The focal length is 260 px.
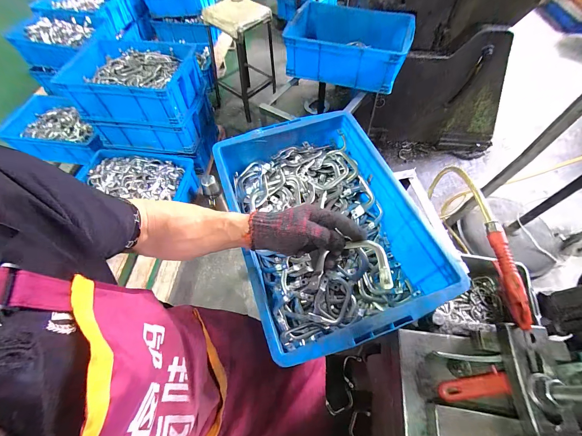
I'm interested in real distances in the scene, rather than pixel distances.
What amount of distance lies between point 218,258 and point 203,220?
96.1 centimetres

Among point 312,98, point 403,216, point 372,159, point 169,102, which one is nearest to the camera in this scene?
point 403,216

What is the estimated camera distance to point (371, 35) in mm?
1185

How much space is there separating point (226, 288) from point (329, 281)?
81.2cm

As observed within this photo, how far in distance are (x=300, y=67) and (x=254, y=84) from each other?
3.305 feet

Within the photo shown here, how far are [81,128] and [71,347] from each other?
5.393 feet

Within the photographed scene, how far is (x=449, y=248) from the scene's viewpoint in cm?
67.5

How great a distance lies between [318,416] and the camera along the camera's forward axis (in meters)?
0.978

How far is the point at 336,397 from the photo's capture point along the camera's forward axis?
3.306 ft

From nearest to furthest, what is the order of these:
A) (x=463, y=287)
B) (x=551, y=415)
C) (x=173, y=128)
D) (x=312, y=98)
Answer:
(x=551, y=415) → (x=463, y=287) → (x=173, y=128) → (x=312, y=98)

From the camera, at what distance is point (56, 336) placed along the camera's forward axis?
195 millimetres

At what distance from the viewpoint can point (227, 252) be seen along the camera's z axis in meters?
1.306

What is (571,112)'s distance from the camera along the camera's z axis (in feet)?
2.270

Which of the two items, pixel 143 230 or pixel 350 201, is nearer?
pixel 143 230

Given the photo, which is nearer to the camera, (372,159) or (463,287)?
(463,287)

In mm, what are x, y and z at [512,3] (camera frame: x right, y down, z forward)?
(869, -842, 1012)

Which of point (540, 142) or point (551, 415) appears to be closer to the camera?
point (551, 415)

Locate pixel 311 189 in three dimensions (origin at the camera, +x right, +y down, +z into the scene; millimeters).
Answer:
(46, -66, 597)

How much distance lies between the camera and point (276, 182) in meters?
0.614

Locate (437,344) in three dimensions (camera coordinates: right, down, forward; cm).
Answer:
(21.5, 18.6, 37.8)

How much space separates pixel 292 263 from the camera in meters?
0.570

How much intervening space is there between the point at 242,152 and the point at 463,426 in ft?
2.026

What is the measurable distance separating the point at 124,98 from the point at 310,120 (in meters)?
0.870
